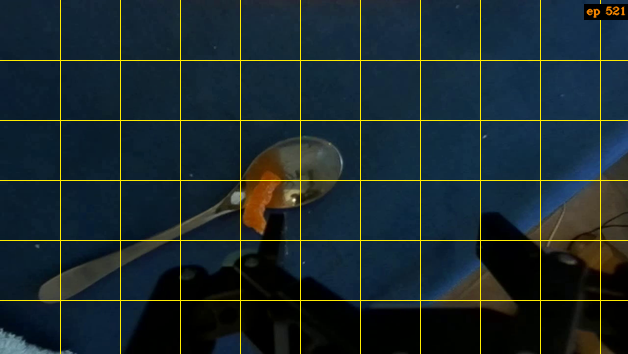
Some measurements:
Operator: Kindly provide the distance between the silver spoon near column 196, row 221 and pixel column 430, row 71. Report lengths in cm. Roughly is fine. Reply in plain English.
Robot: Around 15 centimeters, point to point.
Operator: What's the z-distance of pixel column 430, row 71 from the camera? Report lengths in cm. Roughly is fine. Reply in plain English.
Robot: The depth is 18 centimeters.
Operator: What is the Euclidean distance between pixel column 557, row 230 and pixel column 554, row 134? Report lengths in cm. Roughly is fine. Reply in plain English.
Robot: It's about 133 centimeters.
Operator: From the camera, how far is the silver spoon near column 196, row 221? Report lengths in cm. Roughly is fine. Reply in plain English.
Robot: The camera is 19 centimeters from the silver spoon near column 196, row 221.
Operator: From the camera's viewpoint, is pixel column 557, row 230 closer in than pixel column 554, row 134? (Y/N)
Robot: N
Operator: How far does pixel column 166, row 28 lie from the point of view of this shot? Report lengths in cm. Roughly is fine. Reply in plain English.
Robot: I'd say 17 centimeters.
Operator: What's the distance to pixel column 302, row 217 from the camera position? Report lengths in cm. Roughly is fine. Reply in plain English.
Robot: The camera is 20 centimeters from pixel column 302, row 217.
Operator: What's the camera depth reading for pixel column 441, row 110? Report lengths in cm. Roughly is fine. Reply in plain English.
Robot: Somewhere near 19 centimeters.
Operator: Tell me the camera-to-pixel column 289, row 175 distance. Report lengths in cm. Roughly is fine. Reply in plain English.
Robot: 19 centimeters or so.
